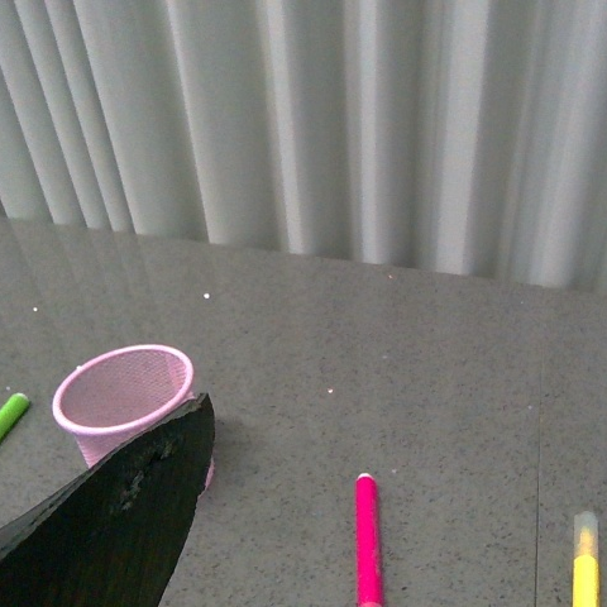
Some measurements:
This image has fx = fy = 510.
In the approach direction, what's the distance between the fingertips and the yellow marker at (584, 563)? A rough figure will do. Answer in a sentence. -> Counting only the direction the gripper points, the yellow marker at (584, 563) is ahead of the jaw tips by 12cm.
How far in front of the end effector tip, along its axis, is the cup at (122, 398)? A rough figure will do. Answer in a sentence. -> For the fingertips to be even with the cup at (122, 398), the arm must advance 22cm.
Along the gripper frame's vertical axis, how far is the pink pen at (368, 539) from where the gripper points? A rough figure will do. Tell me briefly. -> It's 23cm down.
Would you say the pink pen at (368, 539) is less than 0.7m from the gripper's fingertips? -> yep
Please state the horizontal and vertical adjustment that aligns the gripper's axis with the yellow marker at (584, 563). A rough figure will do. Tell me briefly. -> You'd move 13cm to the right and 23cm down.
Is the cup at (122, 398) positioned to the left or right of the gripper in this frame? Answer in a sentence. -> To bring the tool in line with the cup at (122, 398), nudge it left.
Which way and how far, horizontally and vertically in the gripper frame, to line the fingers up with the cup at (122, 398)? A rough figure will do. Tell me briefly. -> Move the gripper 20cm to the left and 18cm down.
